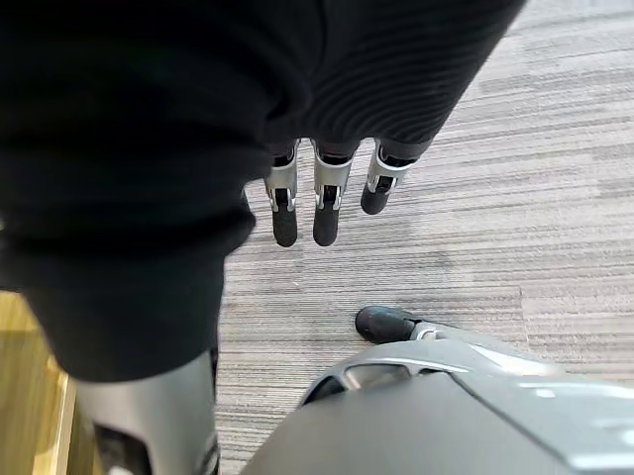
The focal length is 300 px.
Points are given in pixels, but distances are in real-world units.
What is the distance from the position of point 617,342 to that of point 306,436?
0.585 meters

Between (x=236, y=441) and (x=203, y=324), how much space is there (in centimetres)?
60.8

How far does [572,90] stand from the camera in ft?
1.733

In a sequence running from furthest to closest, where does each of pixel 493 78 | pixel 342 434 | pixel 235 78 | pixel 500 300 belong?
pixel 493 78
pixel 500 300
pixel 342 434
pixel 235 78

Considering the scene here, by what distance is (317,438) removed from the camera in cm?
8.2

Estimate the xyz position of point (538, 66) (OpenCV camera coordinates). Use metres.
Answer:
(0.430, -0.339, 0.554)

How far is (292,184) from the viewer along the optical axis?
0.449 feet

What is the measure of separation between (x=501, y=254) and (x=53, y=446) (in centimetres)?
67.6

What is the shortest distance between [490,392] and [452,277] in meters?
0.468

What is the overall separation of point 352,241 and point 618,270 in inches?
16.40

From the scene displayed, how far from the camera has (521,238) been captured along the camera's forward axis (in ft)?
1.639

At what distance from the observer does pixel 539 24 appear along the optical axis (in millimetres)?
570

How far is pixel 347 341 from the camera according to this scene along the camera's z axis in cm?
53.7

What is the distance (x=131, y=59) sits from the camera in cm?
3.7

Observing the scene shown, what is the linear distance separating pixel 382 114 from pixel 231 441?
2.089 ft

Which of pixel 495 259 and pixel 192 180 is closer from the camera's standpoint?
pixel 192 180

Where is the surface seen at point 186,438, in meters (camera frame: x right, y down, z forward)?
(-0.025, 0.039, 0.061)

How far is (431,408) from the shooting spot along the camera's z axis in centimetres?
8.0

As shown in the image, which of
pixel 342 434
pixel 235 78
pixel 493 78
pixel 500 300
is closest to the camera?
pixel 235 78

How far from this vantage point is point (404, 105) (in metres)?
0.073

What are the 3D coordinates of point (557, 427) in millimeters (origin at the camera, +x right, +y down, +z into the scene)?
(67, 49, 79)

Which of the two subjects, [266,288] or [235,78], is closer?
[235,78]

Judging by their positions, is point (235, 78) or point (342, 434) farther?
point (342, 434)
